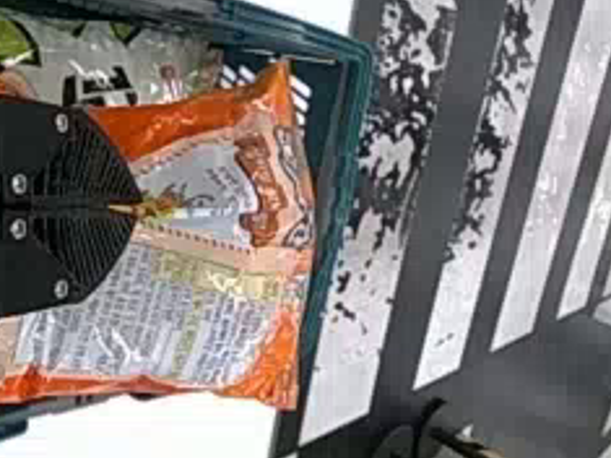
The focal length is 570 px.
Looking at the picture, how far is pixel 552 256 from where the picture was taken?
10.954ft

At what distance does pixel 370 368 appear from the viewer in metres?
2.25

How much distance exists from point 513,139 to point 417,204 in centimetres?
72.0

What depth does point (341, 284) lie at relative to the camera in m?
1.94

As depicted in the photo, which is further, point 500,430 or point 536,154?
point 500,430

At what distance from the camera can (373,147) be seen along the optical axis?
1829mm

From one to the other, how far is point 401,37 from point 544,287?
2.23 metres

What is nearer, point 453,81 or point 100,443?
point 100,443

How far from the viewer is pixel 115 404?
0.48 m

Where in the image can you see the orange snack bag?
(185, 287)

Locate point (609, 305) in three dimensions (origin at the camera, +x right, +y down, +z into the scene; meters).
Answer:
(2.423, 0.609, 4.490)

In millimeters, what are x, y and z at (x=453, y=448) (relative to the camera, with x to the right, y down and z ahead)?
(707, 1047, 2722)

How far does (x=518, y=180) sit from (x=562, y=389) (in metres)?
2.49

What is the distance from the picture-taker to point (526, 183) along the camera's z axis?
2.75 meters

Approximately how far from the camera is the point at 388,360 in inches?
92.19

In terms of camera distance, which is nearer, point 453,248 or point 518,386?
point 453,248

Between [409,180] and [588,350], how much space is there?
11.420ft

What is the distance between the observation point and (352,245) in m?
1.92
